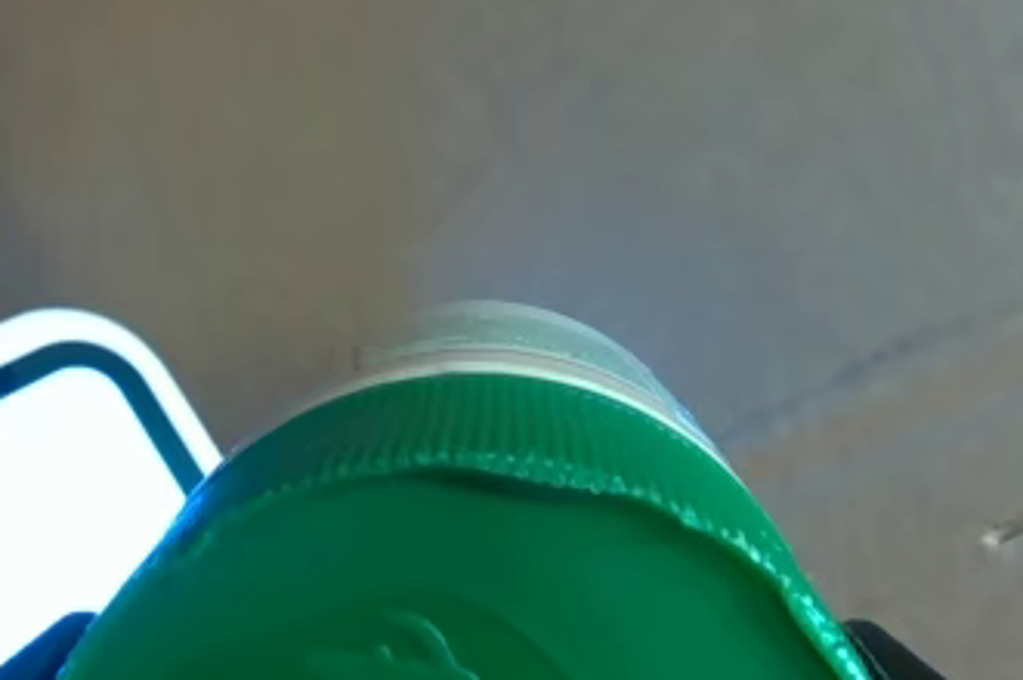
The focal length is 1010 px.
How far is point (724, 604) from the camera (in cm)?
7.1
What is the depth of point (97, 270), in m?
0.308
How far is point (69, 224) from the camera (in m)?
0.311
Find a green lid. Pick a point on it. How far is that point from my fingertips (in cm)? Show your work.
Where the fingertips would meet: pixel (492, 673), depth ≈ 9.5 cm
Green lid: pixel (465, 647), depth ≈ 7.0 cm
Ahead = object depth - fingertip depth = 7.0 - 9.5 = -2.5 cm
Right of the fingertips ≈ -0.2 cm
Down from the fingertips ≈ -1.1 cm
Straight-line distance = √(ahead² + right² + down²) = √((-2.5)² + (-0.2)² + (-1.1)²) = 2.7 cm
